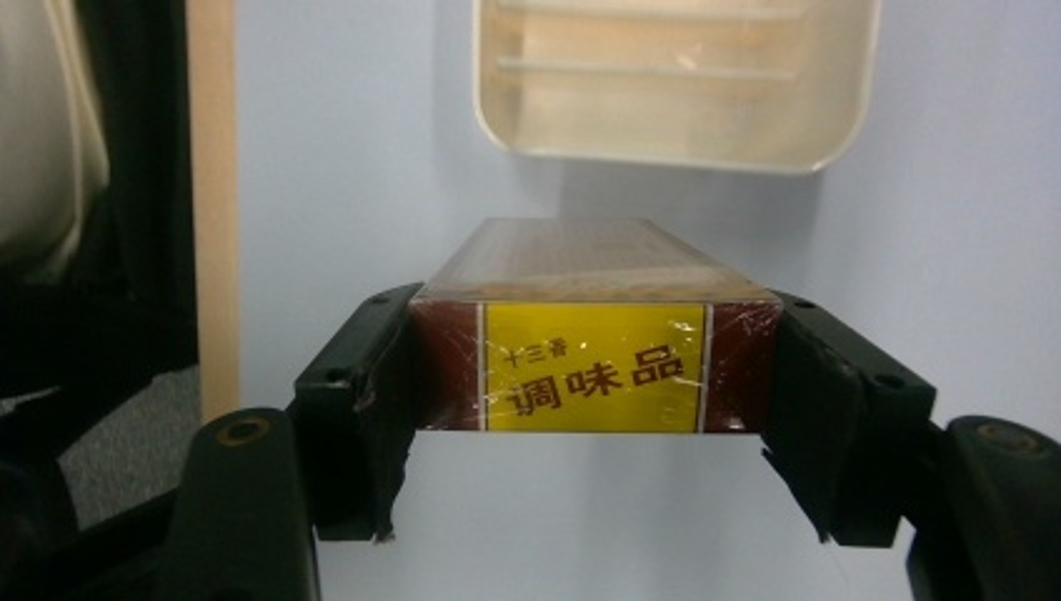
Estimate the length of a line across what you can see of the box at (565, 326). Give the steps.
True size ≈ 5.6 cm
Edges: (414, 326), (774, 326)
Size in the image = 774 - 414 = 360 px
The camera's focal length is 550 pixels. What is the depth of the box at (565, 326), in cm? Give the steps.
Distance from the camera = focal length × true size / size in the image = 550 × 5.6 / 360 = 8.6 cm
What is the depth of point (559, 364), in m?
0.09
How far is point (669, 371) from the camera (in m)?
0.09
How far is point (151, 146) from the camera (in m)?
0.32
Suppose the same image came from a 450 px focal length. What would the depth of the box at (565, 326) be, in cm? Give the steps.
Distance from the camera = focal length × true size / size in the image = 450 × 5.6 / 360 = 7.0 cm
